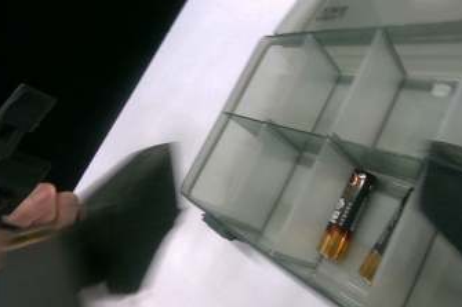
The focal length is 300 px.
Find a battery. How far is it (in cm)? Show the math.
Pixel: (333, 245)
Opposite edges: (328, 256), (365, 172)
Size in pixels = √((365 - 328)² + (256 - 172)²) = 92 px
True size ≈ 4.8 cm
Depth = focal length · true size / size in pixels = 300 · 4.8 / 92 = 15.7 cm
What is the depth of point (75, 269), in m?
0.061
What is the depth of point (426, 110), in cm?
16.6
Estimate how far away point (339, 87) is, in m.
0.211
